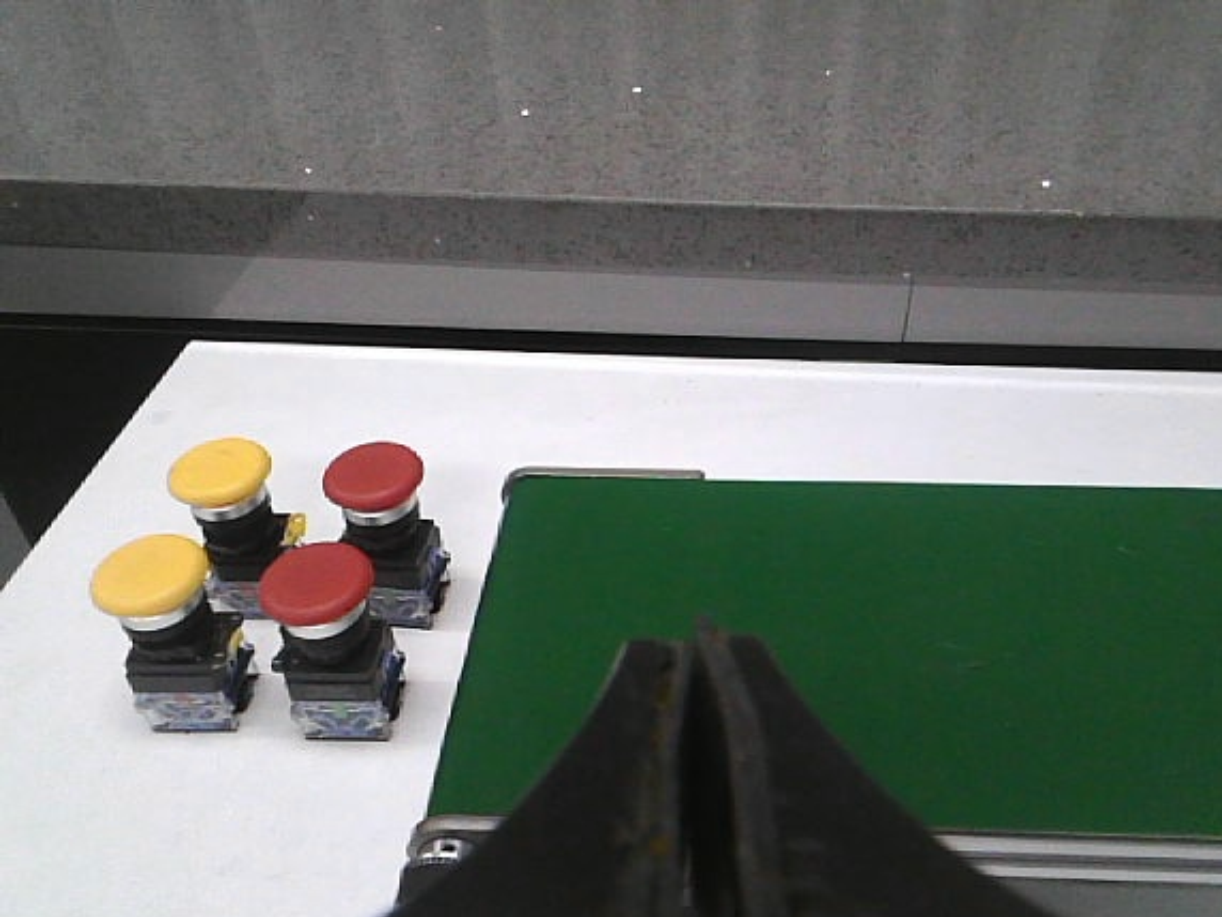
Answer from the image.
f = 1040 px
Which 3D move takes the red button near (x=377, y=475) to the green conveyor belt near (x=1047, y=661), stated as camera left/right, up/down and forward/back distances? Use m.
right by 0.237 m, then down by 0.060 m, then back by 0.063 m
Hey, quick question: would the yellow button near (x=154, y=576) be narrow enough for the gripper if the fingers open to 0.02 m? Yes or no?
no
To place the yellow button near (x=154, y=576) at the red button near (x=377, y=475), which direction across the image would it travel, left or right?
right
Is the red button near (x=377, y=475) small enough across to fit between gripper fingers set to 0.02 m? Yes or no?
no
